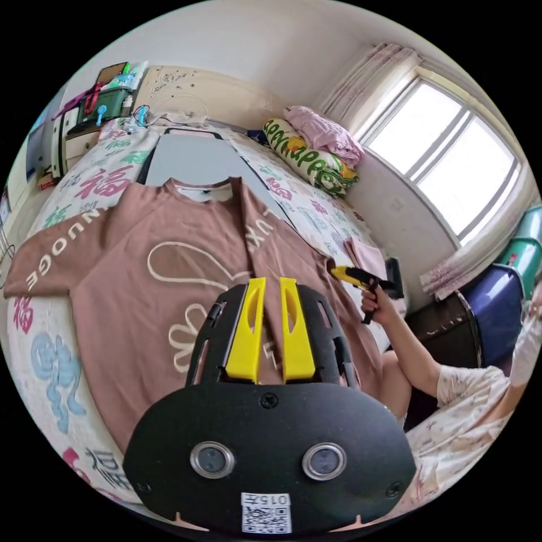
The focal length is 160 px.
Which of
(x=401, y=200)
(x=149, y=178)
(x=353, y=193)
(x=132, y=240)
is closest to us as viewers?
(x=132, y=240)

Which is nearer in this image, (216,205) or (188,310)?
(188,310)

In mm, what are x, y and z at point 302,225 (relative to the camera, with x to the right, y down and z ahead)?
(138, -235, 695)

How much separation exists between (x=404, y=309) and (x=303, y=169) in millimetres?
1339

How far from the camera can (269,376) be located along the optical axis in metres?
0.280

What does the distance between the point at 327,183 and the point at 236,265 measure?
141.5cm

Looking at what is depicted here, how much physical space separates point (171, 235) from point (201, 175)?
39.5cm

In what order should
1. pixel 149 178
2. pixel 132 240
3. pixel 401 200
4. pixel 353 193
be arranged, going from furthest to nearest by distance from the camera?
pixel 353 193 > pixel 401 200 > pixel 149 178 > pixel 132 240

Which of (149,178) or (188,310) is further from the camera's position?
(149,178)

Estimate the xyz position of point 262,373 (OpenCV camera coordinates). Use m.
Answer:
(-0.018, 0.189, 0.277)

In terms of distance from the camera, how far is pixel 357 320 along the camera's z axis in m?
0.502

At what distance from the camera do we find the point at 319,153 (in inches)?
43.18

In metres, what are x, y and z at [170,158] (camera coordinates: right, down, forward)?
(-0.478, -0.553, 0.525)

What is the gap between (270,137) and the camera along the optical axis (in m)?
1.385

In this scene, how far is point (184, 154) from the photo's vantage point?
1.961 feet

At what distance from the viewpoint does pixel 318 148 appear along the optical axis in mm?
1095

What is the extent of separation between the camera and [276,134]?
1.316m

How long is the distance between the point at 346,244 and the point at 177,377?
0.903 meters

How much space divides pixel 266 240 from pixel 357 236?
0.946m

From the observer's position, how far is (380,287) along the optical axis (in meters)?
0.398

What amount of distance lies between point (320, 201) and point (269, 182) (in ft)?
1.556

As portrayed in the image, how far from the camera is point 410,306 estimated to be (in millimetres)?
1129
